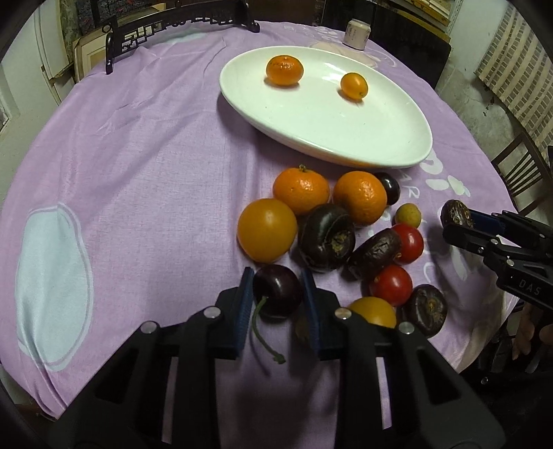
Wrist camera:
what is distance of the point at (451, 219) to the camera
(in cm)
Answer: about 13.1 cm
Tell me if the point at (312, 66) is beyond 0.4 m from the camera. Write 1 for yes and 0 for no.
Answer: 0
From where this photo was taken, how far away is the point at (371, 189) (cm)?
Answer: about 13.0 cm
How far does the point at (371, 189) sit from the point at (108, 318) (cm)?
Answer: about 19.7 cm
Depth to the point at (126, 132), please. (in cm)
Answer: about 16.8 cm
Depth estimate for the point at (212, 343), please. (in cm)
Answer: about 6.5 cm
